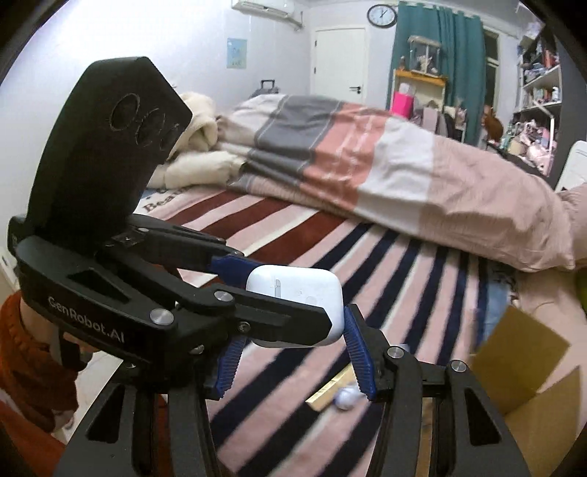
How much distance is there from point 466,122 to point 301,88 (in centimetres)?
231.6

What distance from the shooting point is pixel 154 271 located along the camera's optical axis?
7.2 centimetres

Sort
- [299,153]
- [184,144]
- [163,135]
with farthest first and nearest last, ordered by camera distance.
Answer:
[184,144] → [299,153] → [163,135]

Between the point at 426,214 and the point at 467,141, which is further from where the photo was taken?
the point at 467,141

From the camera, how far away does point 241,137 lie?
25.76 inches

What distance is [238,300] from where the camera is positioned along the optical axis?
0.281 ft

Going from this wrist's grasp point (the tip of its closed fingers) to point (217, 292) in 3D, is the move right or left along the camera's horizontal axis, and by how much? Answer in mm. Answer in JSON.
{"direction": "left", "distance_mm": 28}

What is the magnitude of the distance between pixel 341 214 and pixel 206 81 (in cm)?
232.5

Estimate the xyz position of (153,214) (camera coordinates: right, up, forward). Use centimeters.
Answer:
(-40.1, 10.3, 56.1)

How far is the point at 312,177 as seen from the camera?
22.30 inches

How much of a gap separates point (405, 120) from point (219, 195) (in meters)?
0.651

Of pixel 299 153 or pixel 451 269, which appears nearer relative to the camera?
pixel 451 269

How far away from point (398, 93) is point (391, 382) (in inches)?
110.63

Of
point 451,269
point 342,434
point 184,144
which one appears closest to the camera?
point 342,434

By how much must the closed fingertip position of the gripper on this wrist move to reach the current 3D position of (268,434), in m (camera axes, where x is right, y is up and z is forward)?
(-0.029, -0.178, 0.067)

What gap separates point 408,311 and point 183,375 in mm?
375

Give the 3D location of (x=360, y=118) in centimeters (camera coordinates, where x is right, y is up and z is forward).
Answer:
(21.1, 40.4, 58.7)

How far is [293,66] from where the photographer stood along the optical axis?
242.5 cm

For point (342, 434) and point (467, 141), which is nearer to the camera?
point (342, 434)

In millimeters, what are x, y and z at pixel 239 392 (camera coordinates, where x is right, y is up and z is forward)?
(-66, -179, 238)

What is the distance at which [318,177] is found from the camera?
1.838 ft

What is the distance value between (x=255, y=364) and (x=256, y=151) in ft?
1.916

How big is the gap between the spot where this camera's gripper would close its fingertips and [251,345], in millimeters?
199

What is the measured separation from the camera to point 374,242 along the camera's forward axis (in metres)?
0.502

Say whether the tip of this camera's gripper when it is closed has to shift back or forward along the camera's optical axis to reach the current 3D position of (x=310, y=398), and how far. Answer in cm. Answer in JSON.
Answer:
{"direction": "forward", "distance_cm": 10.5}

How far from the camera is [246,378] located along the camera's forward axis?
0.255 m

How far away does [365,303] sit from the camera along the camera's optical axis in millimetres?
360
